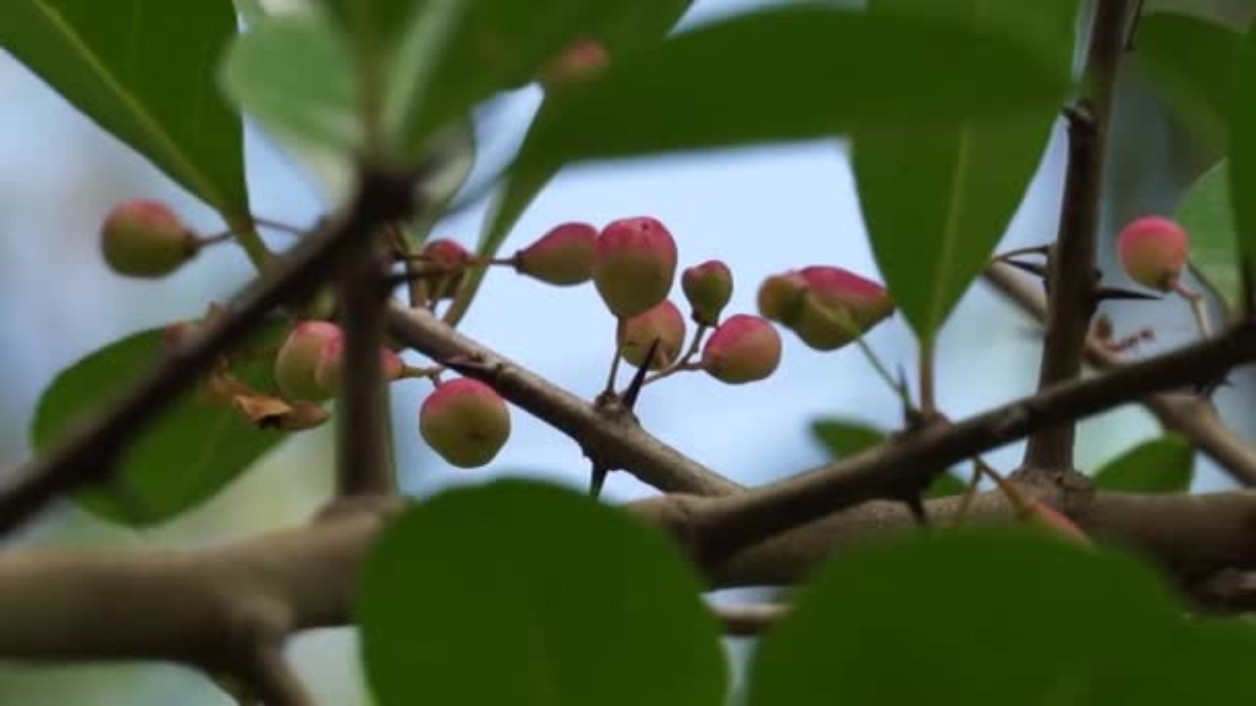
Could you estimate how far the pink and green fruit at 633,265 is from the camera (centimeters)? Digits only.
44.7

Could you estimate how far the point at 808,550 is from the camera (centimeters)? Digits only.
41.6

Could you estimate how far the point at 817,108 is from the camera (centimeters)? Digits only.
32.6

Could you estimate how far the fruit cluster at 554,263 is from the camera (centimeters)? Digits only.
47.6

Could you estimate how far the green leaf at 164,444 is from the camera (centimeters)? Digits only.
52.3

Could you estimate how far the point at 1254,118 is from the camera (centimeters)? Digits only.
39.9

